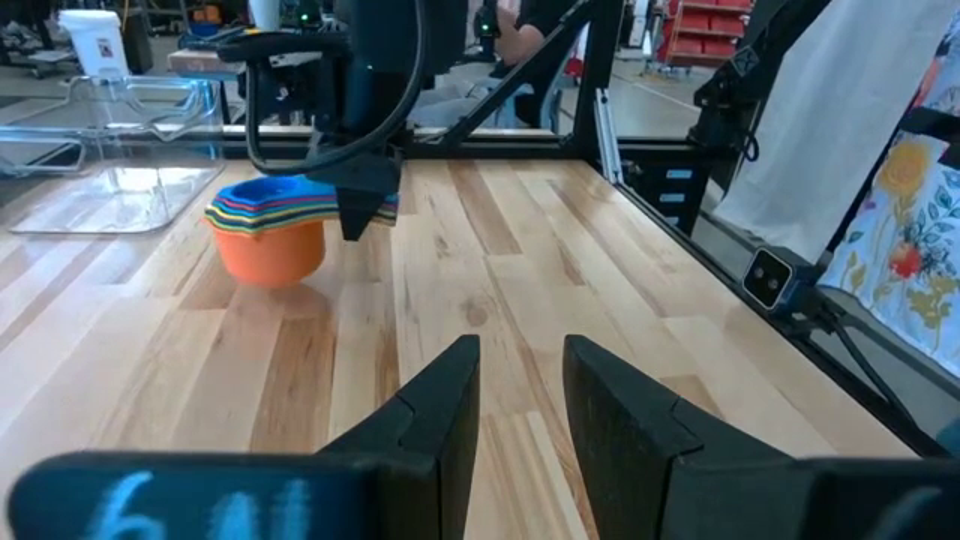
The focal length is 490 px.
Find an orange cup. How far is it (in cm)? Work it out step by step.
Pixel: (272, 257)
Edges: (223, 258), (324, 252)
Span in the image = sqrt((324 - 223)^2 + (258 - 252)^2) = 101 px
Actual span ≈ 7.6 cm
Depth = focal length * actual span / span in the image = 490 * 7.6 / 101 = 36.9 cm
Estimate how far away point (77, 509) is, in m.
0.036
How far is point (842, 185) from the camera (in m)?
2.333
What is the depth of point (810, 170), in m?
2.545
